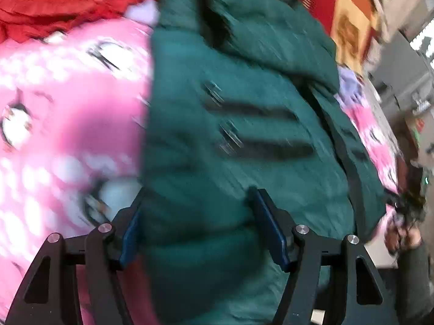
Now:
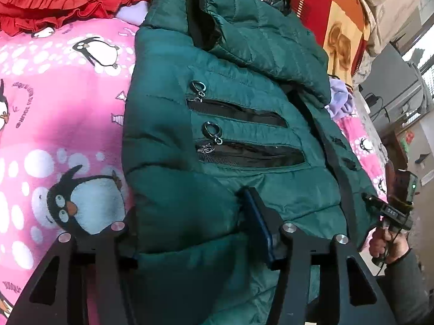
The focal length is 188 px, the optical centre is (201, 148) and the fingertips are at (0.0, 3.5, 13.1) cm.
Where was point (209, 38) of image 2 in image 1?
[219, 37]
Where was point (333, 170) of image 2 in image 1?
[342, 162]
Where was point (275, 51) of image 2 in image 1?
[284, 46]
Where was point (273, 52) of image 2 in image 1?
[282, 47]
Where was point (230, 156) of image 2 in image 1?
[244, 151]
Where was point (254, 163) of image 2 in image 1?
[267, 158]
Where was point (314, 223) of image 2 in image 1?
[323, 213]
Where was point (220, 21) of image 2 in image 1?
[229, 19]
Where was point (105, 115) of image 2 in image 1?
[127, 118]
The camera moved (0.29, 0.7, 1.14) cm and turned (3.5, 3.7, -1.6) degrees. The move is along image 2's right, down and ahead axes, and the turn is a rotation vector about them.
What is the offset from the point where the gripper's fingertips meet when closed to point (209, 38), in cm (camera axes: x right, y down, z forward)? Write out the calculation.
Match in image 1: (219, 37)
Lens distortion: too large to triangulate
Depth: about 18.7 cm
Right of the camera: about 0.9 cm
Down from the camera: about -12.5 cm
Offset = (right, down, depth) - fingertips = (0.9, -12.5, 18.7) - (0.0, 3.5, 13.1) = (0.9, -16.0, 5.6) cm
Is that point where the fingertips would close? no
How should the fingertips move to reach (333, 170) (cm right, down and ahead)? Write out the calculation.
Match in image 1: (342, 162)
Lens distortion: too large to triangulate
Depth: about 17.8 cm
Right of the camera: about 15.3 cm
Down from the camera: about 2.5 cm
Offset = (right, down, depth) - fingertips = (15.3, 2.5, 17.8) - (0.0, 3.5, 13.1) = (15.3, -1.0, 4.7) cm
Is that point where the fingertips would close? no
